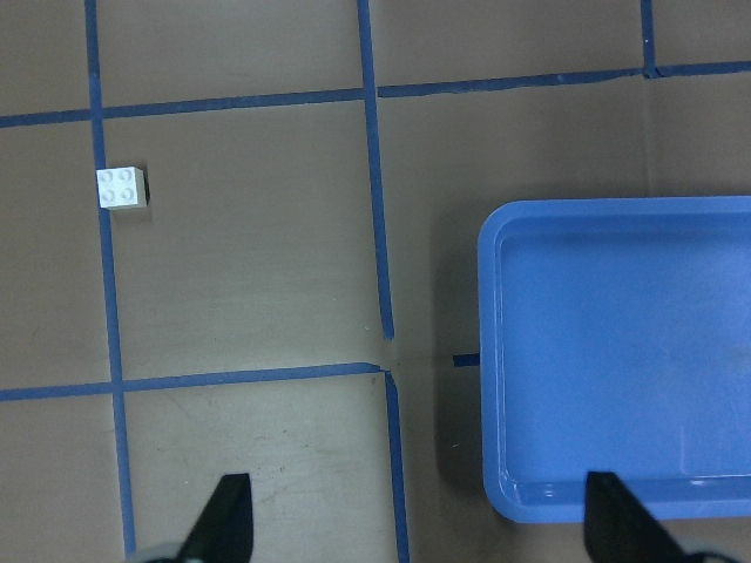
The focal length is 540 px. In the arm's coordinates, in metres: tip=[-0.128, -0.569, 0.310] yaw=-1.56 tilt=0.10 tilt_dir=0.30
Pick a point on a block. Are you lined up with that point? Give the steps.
Block: at (121, 184)
Where the gripper would land: (403, 343)
Offset right in the image ≈ -0.240 m
Offset up in the image ≈ 0.141 m
Image right, in the arm's axes = (cos(yaw), sin(yaw)) = (cos(-1.56), sin(-1.56)) = (0.011, -1.000)
Image up, in the arm's axes = (-sin(yaw), cos(yaw)) = (1.000, 0.011)
Move = offset right · image right + offset up · image up = -0.240 · (0.011, -1.000) + 0.141 · (1.000, 0.011) = (0.138, 0.242) m
Goal = tip + move = (-0.128, -0.569) + (0.138, 0.242) = (0.010, -0.327) m
Length of the move = √(0.138² + 0.242²) = 0.279 m
Lined up (within 0.02 m)? 0.279 ≥ 0.02, so no
